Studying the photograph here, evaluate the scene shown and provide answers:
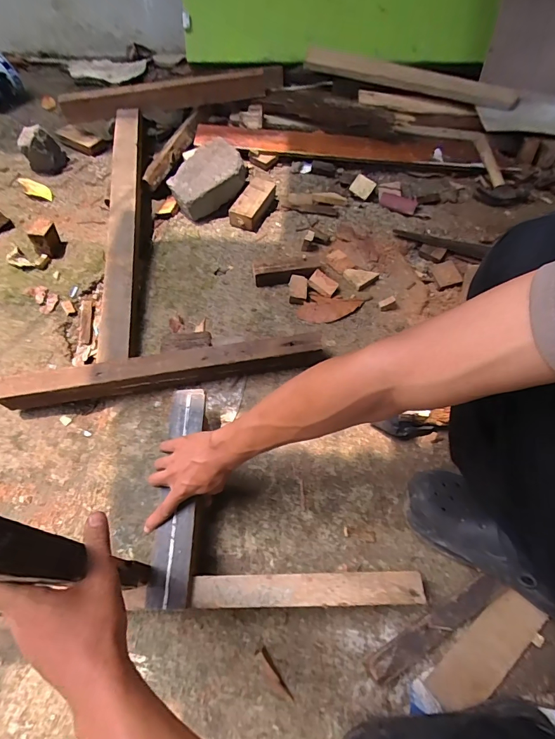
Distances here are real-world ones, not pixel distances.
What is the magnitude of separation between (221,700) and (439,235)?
3.404 feet

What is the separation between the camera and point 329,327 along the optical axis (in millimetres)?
791

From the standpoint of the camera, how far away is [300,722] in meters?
0.47

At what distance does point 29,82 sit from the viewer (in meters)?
1.24

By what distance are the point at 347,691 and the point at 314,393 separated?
0.43 metres

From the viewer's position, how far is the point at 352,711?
47.9cm

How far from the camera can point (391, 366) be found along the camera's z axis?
317mm

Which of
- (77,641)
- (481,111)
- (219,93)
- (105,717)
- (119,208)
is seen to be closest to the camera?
(105,717)

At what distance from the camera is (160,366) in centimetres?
65.9

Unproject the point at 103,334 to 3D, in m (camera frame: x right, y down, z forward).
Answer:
(-0.331, -0.065, 0.724)

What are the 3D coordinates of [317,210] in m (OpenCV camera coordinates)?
(0.103, -0.409, 0.973)

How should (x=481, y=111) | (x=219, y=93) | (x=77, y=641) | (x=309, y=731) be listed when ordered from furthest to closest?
1. (x=481, y=111)
2. (x=219, y=93)
3. (x=309, y=731)
4. (x=77, y=641)

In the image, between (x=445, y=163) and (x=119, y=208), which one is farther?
(x=445, y=163)

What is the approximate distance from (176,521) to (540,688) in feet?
1.76

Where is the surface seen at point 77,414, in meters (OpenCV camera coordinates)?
(-0.369, 0.084, 0.699)

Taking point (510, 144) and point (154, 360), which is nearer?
point (154, 360)

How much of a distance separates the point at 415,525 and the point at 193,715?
1.273 feet

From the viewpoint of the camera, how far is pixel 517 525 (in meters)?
0.45

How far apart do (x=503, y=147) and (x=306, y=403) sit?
1.19 m

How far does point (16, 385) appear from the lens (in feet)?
2.10

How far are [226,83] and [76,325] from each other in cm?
77.0

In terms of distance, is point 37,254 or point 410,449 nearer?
point 410,449

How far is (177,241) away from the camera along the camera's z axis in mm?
913
